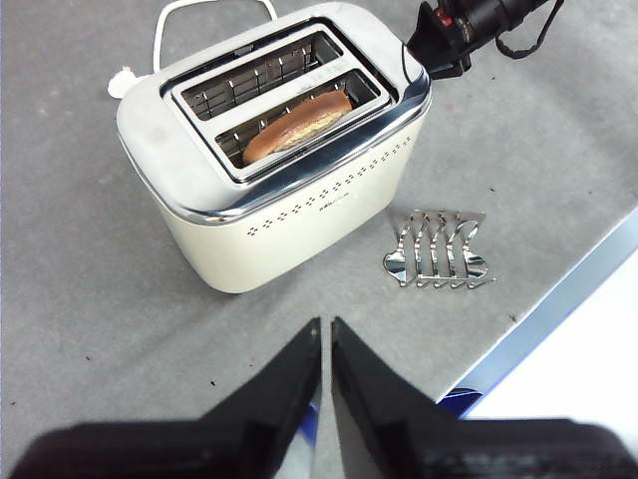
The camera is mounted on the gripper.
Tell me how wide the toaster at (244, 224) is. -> About 246 mm, judging by the image.
